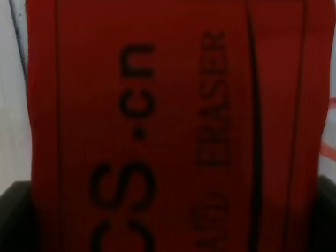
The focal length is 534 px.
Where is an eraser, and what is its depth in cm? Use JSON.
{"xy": [177, 116], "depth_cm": 9.1}
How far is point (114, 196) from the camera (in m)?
0.09
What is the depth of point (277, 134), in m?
0.09
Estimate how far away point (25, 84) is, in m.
0.13
